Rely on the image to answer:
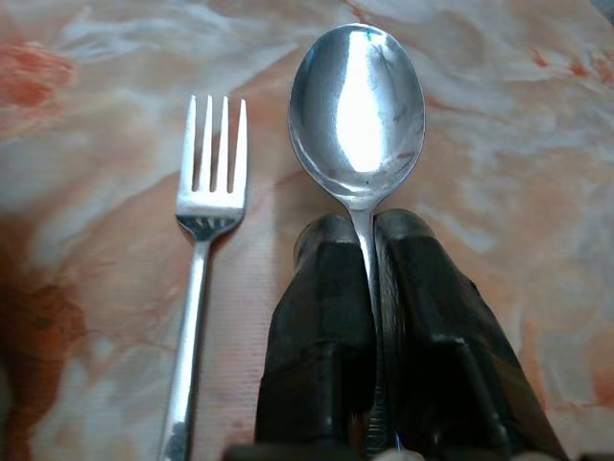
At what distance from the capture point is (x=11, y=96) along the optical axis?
0.150 metres

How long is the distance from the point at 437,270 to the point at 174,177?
10.2 centimetres

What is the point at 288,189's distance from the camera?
0.455ft

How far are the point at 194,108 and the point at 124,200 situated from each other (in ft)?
0.163

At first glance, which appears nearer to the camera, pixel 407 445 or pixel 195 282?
pixel 407 445

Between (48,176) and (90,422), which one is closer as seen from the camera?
(90,422)

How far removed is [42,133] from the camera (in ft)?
0.464

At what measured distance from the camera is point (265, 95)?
168 millimetres

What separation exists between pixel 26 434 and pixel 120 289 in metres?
0.040

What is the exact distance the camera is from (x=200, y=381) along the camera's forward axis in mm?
102

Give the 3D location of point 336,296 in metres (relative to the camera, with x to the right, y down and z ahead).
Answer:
(0.005, 0.012, 0.065)

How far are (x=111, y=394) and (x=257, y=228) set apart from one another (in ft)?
0.205

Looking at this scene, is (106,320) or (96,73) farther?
(96,73)

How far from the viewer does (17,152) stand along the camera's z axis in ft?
0.445

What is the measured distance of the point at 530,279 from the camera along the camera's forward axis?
13.3 centimetres

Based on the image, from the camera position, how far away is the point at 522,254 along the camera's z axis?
0.139m

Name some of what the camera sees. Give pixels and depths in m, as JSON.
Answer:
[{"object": "shiny steel spoon", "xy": [358, 107], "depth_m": 0.114}, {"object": "steel fork", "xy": [202, 250], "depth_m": 0.119}]

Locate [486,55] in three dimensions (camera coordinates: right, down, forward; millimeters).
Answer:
(103, -98, 216)
